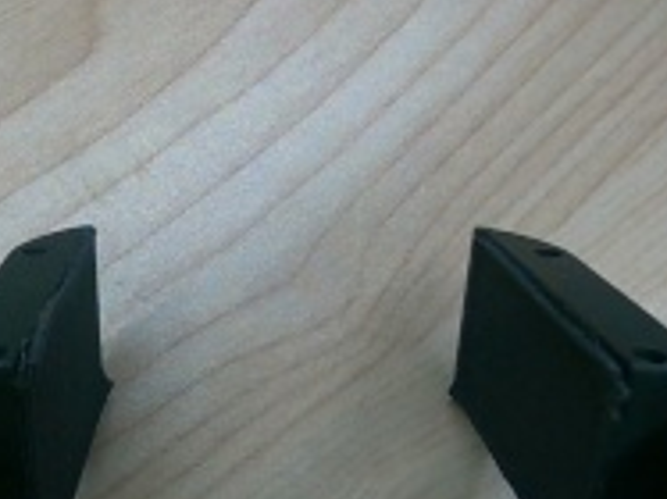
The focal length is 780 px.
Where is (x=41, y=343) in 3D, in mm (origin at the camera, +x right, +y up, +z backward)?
(-28, -9, -70)

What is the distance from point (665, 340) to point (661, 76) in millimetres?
83

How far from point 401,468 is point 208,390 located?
29 mm

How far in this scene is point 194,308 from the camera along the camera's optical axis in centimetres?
11.4

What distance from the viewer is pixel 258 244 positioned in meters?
0.120

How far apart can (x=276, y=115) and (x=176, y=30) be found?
0.025m

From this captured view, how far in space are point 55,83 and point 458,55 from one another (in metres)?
0.071

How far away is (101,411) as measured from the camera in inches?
4.13

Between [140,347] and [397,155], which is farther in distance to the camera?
[397,155]

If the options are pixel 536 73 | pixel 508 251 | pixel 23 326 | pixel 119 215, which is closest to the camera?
pixel 23 326

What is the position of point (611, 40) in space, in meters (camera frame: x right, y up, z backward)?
(0.049, 0.037, -0.148)

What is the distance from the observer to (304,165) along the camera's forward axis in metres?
0.128

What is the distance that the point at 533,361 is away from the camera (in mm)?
84

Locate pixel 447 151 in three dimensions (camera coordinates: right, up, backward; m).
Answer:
(0.018, 0.016, -0.133)

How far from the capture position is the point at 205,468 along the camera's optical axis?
0.104 meters

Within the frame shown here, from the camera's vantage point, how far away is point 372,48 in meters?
0.141

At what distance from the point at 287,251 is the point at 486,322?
0.123ft

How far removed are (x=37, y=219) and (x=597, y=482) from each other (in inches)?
3.41

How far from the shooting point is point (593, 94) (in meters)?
0.142

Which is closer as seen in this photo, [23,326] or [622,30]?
[23,326]

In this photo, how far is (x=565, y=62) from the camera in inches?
5.68

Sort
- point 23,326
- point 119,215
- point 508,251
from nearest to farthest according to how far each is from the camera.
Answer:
1. point 23,326
2. point 508,251
3. point 119,215
